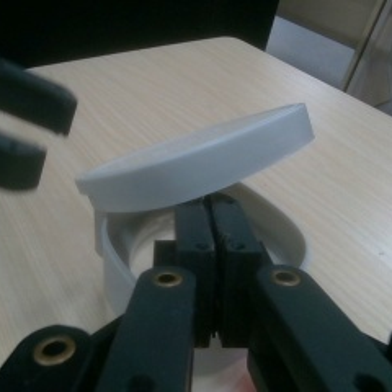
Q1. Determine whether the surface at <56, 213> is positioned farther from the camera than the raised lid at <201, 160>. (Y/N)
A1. Y.

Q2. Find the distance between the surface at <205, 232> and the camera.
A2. The surface at <205, 232> appears at a camera distance of 8.4 centimetres.

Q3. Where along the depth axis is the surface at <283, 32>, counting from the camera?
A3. In this image, the depth of the surface at <283, 32> is roughly 225.1 centimetres.

